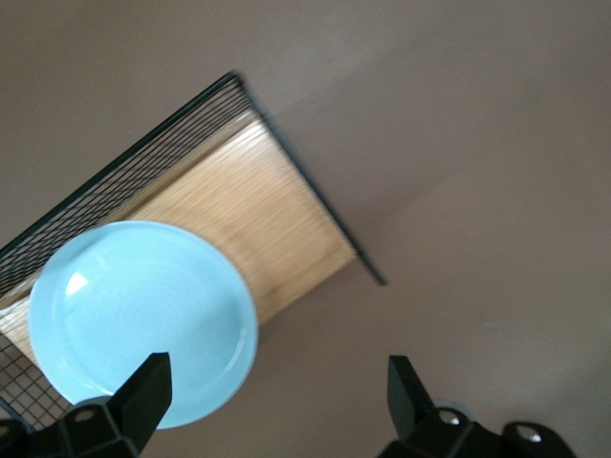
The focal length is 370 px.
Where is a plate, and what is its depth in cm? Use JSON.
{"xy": [132, 290], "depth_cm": 30.3}
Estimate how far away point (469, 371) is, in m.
0.527
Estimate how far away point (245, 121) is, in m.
0.295
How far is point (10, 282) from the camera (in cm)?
29.0
